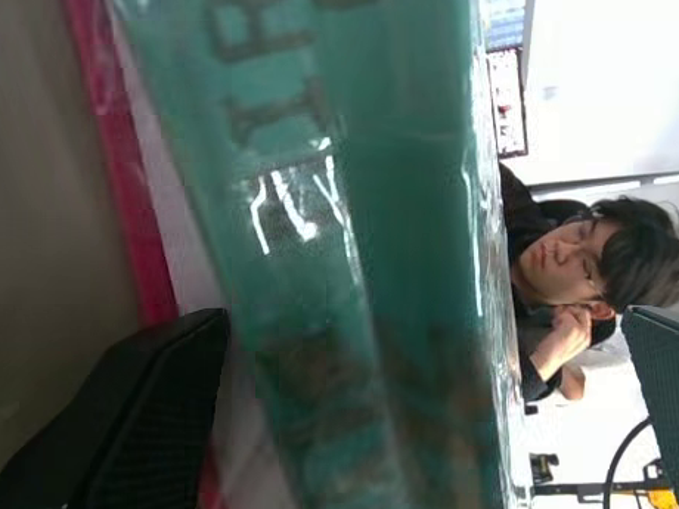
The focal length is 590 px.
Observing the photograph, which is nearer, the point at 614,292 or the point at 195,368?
the point at 195,368

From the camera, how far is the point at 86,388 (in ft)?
0.228

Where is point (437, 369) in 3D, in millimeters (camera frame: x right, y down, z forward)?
(13, 16, 78)

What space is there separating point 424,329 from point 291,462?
0.029m

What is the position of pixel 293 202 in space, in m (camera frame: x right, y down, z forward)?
(-0.006, -0.006, 0.074)

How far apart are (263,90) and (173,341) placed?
3.4 cm

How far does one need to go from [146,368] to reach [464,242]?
0.137ft

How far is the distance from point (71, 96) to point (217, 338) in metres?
0.044

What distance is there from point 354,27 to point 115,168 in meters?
0.047

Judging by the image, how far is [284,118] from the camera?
0.072 m

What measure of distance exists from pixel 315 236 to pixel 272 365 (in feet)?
0.066

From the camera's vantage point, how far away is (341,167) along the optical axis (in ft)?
0.241

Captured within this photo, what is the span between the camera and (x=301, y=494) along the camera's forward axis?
0.282 ft

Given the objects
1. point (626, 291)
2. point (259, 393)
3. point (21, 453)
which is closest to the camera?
point (21, 453)

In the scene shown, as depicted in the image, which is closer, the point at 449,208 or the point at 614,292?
the point at 449,208

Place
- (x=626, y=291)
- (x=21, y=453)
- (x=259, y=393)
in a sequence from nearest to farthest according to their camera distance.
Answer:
(x=21, y=453) → (x=259, y=393) → (x=626, y=291)

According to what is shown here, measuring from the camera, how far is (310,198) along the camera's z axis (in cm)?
7.4

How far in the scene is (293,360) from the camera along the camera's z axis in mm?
81

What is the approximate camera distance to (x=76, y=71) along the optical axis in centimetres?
9.4

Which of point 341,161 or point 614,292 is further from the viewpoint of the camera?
point 614,292

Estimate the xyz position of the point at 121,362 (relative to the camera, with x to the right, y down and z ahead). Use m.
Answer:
(-0.027, 0.013, 0.073)

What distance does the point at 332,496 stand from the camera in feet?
0.277

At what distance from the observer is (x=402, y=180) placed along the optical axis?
0.072m
